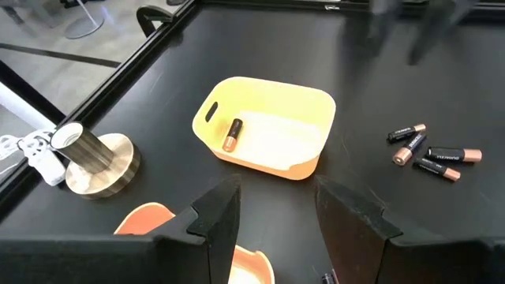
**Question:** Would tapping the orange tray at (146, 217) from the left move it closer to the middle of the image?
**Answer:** Yes.

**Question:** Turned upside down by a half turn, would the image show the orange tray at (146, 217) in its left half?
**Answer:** No.

